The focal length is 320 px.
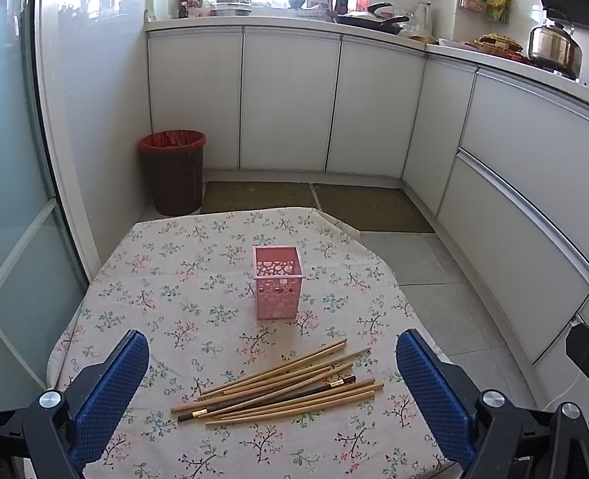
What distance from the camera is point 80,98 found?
61.8 centimetres

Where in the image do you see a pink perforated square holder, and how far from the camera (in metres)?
(277,290), 0.482 metres

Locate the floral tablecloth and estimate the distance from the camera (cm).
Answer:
(182,302), 52.6 cm

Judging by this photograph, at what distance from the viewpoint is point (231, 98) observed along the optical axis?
1.227 meters

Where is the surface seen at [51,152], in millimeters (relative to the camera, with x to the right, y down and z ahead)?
(-392, -147, 386)

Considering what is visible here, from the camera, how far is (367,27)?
3.921ft

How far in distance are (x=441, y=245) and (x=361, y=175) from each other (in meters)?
0.534

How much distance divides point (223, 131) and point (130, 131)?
0.428 metres

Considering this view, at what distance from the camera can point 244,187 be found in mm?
1449

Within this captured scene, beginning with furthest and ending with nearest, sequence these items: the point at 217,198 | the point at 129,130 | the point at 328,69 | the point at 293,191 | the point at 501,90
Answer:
the point at 293,191
the point at 217,198
the point at 328,69
the point at 129,130
the point at 501,90

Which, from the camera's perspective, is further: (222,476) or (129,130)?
(129,130)

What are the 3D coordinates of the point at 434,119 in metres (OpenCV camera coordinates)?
(0.604, -0.512, 1.192)

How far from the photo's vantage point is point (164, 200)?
1.178 meters

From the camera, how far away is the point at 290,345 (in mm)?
479

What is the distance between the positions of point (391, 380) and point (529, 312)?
1.907 ft

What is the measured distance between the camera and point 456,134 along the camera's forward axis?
105.1 centimetres

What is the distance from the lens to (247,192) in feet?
4.668

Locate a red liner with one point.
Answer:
(174, 140)

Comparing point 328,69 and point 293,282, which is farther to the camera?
point 328,69

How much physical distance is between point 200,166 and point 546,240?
47.99 inches
